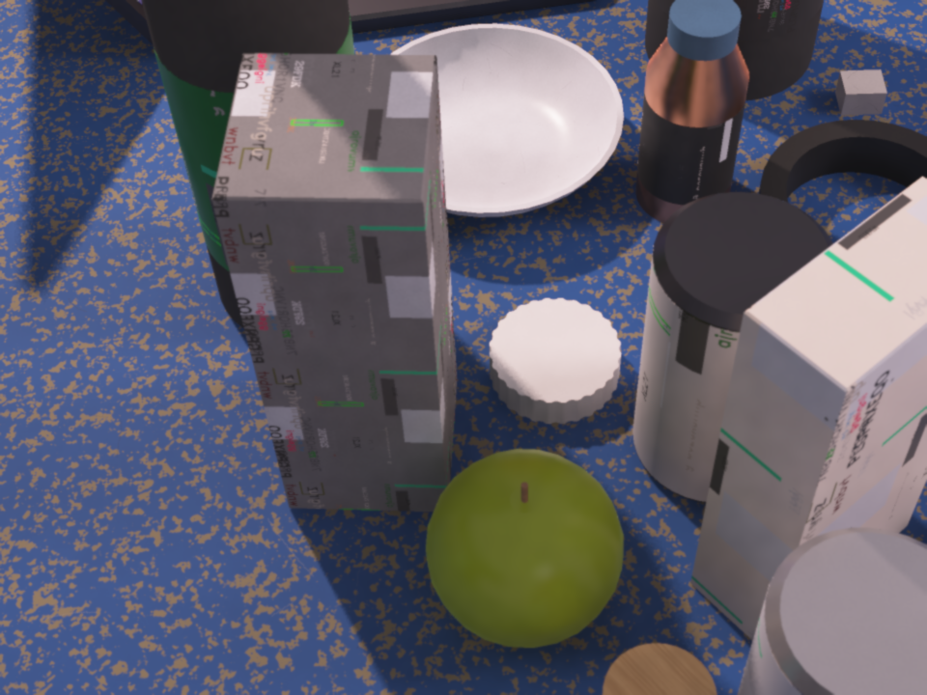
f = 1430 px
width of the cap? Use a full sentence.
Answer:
A gripper closing on the cap needs an opening of about 0.056 meters.
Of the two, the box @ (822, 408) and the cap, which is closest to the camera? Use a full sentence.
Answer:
Measured from the camera, the closer of the box @ (822, 408) and the cap is the box.
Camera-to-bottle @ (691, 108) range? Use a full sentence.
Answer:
Along the camera's viewing axis, the bottle @ (691, 108) is 0.619 meters out.
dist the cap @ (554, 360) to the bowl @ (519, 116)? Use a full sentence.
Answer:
The bowl @ (519, 116) lies at a distance from the cap @ (554, 360) of about 0.164 meters.
